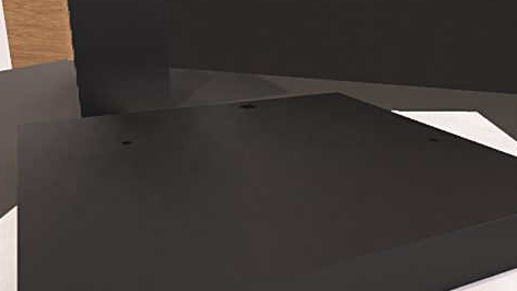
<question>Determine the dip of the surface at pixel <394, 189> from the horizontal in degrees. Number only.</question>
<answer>0</answer>
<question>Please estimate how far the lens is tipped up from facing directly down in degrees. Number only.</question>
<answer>72</answer>
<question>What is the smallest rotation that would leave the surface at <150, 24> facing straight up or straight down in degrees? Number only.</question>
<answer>90</answer>
